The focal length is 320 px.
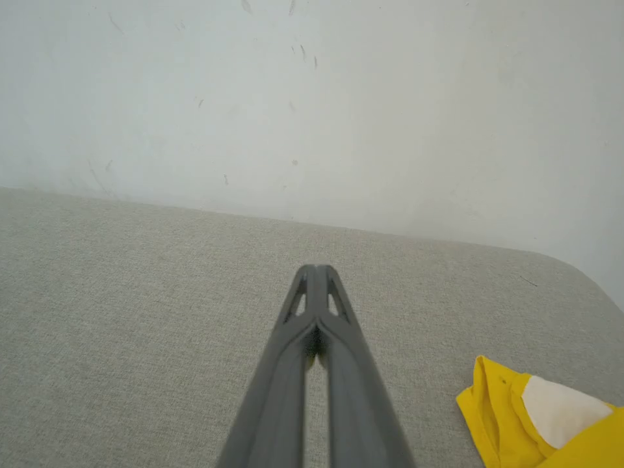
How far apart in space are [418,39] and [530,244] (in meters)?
0.410

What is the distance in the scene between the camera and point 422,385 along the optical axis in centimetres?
24.8

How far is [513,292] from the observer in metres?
0.365

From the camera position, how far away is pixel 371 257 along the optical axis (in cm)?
40.3

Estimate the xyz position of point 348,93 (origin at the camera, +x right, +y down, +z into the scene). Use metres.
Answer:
(0.056, -0.213, 0.485)

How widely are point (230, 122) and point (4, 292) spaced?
0.370 meters

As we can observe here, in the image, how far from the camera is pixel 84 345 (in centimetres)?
25.4

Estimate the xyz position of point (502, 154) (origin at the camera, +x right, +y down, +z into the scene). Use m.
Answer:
(0.304, -0.127, 0.503)

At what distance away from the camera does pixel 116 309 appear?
28.8 cm

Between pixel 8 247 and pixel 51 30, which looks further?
pixel 51 30

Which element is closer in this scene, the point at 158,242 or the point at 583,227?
the point at 158,242

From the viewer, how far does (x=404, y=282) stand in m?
0.361

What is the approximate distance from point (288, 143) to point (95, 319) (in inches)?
14.79

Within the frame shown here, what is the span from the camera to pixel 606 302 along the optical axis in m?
0.380

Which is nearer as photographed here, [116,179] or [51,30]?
[51,30]

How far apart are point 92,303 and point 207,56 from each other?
0.383 metres

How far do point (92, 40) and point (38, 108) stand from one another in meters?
0.186

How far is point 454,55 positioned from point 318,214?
1.079 feet

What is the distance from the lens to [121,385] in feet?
0.758

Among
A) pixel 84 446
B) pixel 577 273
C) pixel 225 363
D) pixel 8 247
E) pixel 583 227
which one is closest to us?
pixel 84 446

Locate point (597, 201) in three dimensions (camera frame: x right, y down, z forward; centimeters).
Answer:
(48.4, -5.4, 52.0)

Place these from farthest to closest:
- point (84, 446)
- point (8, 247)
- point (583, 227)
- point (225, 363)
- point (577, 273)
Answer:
point (583, 227)
point (577, 273)
point (8, 247)
point (225, 363)
point (84, 446)

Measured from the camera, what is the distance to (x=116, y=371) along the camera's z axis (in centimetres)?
23.9
